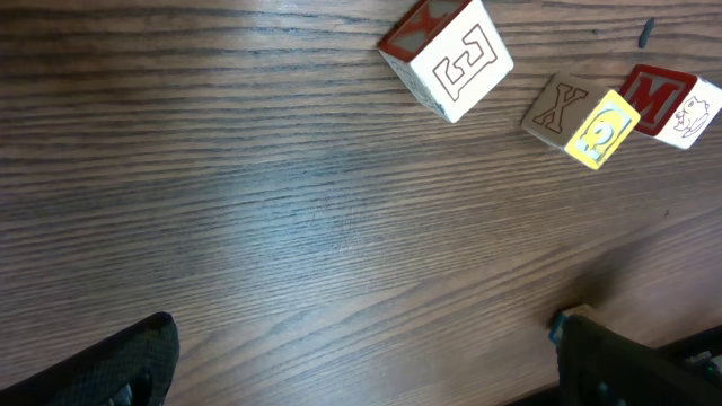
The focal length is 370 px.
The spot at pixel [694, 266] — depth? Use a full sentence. Looking through the camera, the spot at pixel [694, 266] is about 0.330 m away.
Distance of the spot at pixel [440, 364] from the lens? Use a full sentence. Relative to the camera, the spot at pixel [440, 364] sits at a depth of 0.279 m.
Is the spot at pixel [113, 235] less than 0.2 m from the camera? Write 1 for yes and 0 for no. 1
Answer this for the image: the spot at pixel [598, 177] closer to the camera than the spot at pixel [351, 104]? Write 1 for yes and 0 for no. 0
